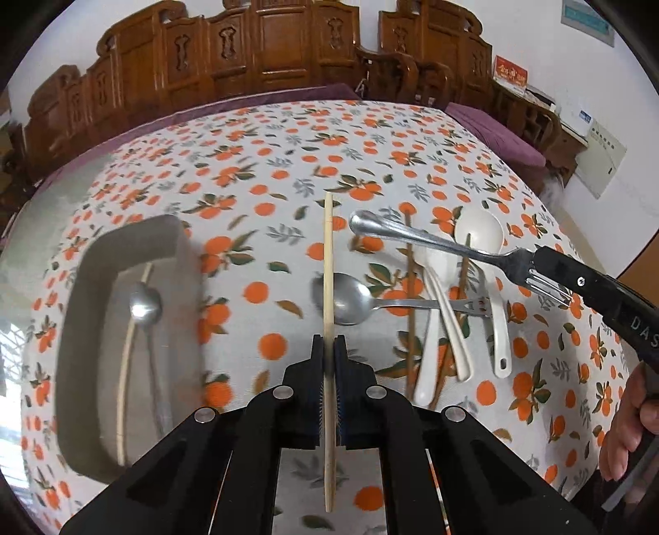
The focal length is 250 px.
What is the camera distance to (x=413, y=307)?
200 mm

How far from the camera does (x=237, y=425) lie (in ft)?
0.206

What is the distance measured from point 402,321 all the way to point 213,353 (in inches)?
5.89

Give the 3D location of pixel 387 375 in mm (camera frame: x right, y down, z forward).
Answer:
(42, 69, 170)

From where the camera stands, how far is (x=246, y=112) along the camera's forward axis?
17.38 inches

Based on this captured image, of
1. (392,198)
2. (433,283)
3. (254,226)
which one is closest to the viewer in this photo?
(433,283)

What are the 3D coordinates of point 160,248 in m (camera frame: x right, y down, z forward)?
(-0.162, -0.030, 0.203)

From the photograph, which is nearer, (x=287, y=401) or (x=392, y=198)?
(x=287, y=401)

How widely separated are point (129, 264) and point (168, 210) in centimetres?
9.0

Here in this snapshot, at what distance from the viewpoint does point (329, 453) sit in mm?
102

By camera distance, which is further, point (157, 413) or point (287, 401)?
point (157, 413)

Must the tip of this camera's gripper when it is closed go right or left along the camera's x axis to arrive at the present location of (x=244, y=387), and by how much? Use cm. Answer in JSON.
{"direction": "left", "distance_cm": 6.0}

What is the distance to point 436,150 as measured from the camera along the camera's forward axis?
367 millimetres

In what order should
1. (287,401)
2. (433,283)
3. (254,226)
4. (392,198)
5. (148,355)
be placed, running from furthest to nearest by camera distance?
1. (392,198)
2. (254,226)
3. (433,283)
4. (148,355)
5. (287,401)

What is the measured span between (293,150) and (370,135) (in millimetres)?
142

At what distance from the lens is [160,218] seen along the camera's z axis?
0.178 meters

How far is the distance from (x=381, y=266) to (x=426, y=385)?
110 mm

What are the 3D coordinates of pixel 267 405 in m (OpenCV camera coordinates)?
(-0.020, 0.040, 0.073)

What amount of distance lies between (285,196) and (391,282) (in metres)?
0.152

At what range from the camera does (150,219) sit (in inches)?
6.94

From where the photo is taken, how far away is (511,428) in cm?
14.0

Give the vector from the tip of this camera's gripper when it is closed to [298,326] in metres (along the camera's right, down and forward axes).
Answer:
(-0.023, 0.000, 0.059)

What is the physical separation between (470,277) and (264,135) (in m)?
0.374

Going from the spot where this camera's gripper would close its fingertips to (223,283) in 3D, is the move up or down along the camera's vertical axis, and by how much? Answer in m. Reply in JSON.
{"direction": "up", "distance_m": 0.032}

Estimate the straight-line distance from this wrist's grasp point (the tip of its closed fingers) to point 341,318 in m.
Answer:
0.062

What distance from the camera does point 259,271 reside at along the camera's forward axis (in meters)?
0.215

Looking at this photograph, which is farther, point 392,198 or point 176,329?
point 392,198
